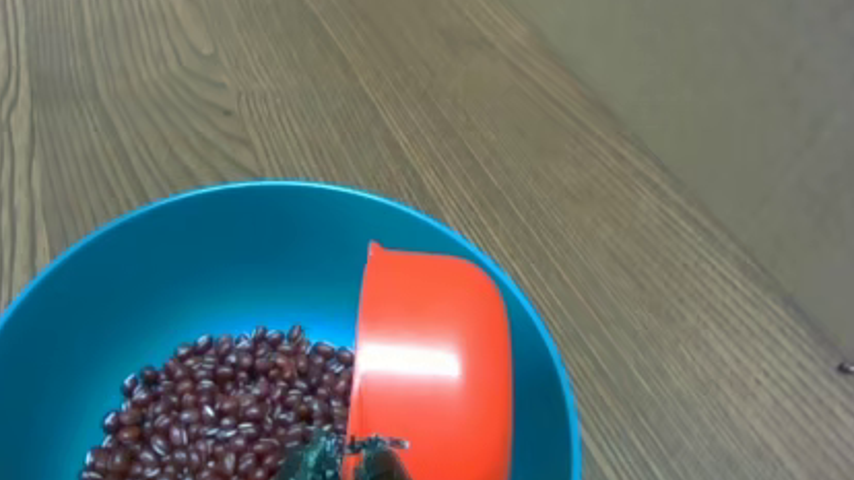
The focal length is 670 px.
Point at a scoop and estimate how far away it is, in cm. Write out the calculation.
Position in the image: (434, 371)
Opposite edges: (350, 390), (513, 405)
Size in pixels = √((513 − 350)² + (405 − 390)²) = 164 px
Real size ≈ 3.2 cm
Distance from the camera = focal length × real size ÷ size in pixels = 670 × 3.2 ÷ 164 = 13.1 cm
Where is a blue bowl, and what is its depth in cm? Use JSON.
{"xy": [232, 258], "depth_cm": 24.9}
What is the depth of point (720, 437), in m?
0.302
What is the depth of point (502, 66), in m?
0.495
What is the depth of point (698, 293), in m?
0.360
